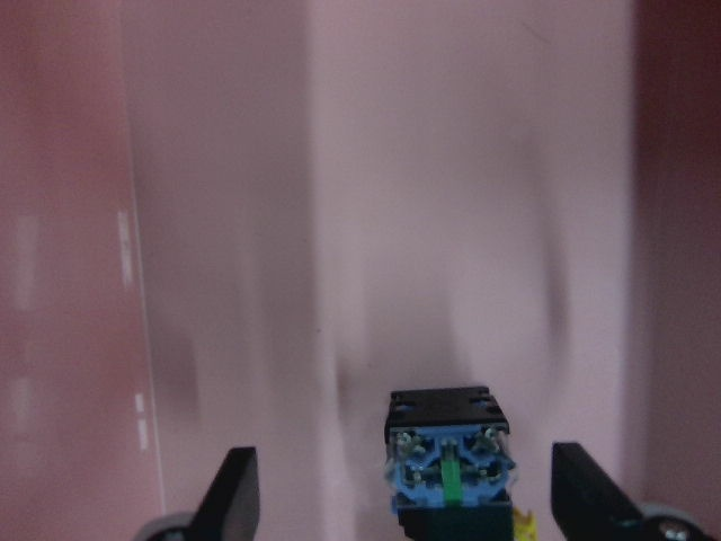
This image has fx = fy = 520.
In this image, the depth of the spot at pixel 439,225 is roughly 16.4 cm.
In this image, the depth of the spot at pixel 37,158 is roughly 13.0 cm.
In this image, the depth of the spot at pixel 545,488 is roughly 17.3 cm.
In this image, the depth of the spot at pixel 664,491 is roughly 17.1 cm.
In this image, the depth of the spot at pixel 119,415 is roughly 16.1 cm.
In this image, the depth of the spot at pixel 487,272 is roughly 16.5 cm.
